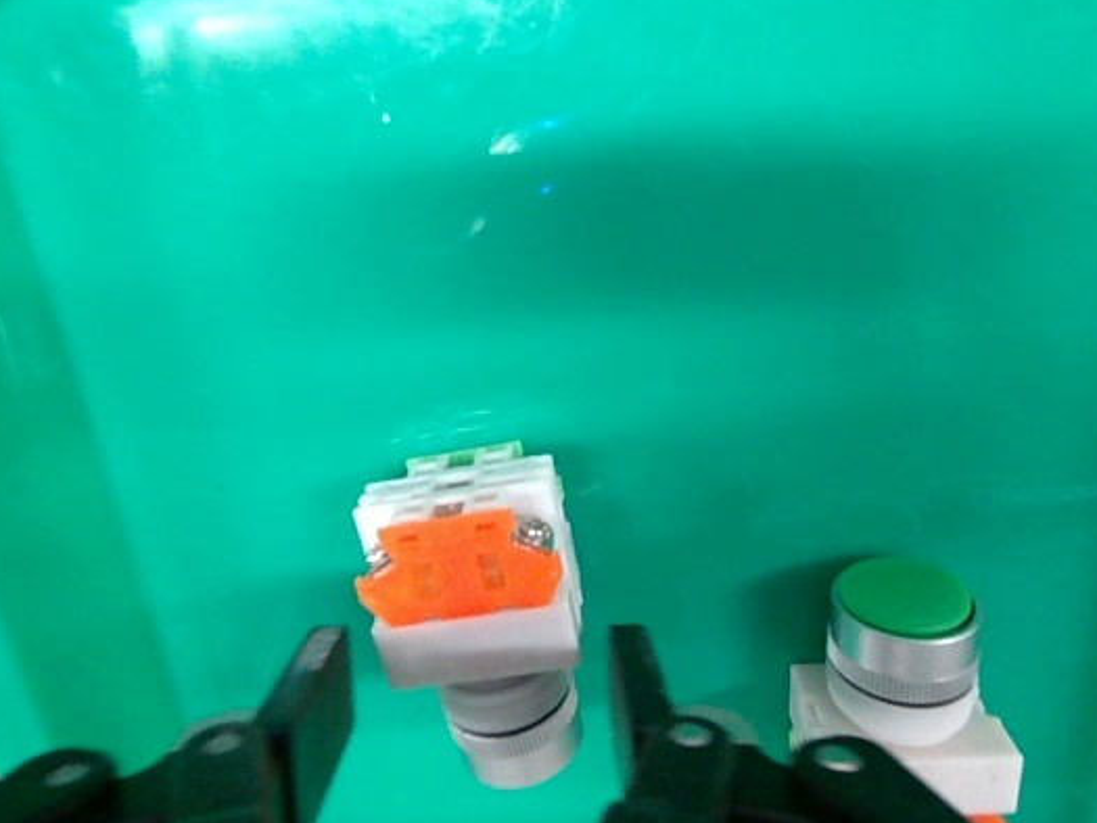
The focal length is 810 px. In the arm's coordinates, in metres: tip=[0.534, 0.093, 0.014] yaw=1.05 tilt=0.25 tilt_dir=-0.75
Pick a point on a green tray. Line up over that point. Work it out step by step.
Green tray: at (772, 205)
Where the gripper would land: (480, 703)
Error right in the picture ≈ 0.055 m
Error up in the picture ≈ 0.097 m
Picture right, in the arm's axes = (cos(yaw), sin(yaw)) = (cos(1.05), sin(1.05)) = (0.498, 0.867)
Picture up, in the arm's axes = (-sin(yaw), cos(yaw)) = (-0.867, 0.498)
Move = error right · picture right + error up · picture up = 0.055 · (0.498, 0.867) + 0.097 · (-0.867, 0.498) = (-0.057, 0.096) m
New position = tip + move = (0.534, 0.093) + (-0.057, 0.096) = (0.477, 0.189) m
Length of the move = √((-0.057)² + 0.096²) = 0.112 m
Lined up already (within 0.02 m)? 0.112 ≥ 0.02, so no
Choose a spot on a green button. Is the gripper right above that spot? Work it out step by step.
Green button: at (912, 598)
Where the gripper would land: (480, 703)
Error right in the picture ≈ 0.084 m
Error up in the picture ≈ 0.024 m
Picture right, in the arm's axes = (cos(yaw), sin(yaw)) = (cos(1.05), sin(1.05)) = (0.498, 0.867)
Picture up, in the arm's axes = (-sin(yaw), cos(yaw)) = (-0.867, 0.498)
Move = error right · picture right + error up · picture up = 0.084 · (0.498, 0.867) + 0.024 · (-0.867, 0.498) = (0.021, 0.085) m
New position = tip + move = (0.534, 0.093) + (0.021, 0.085) = (0.555, 0.178) m
Length of the move = √(0.021² + 0.085²) = 0.088 m
Lined up (within 0.02 m)? 0.088 ≥ 0.02, so no
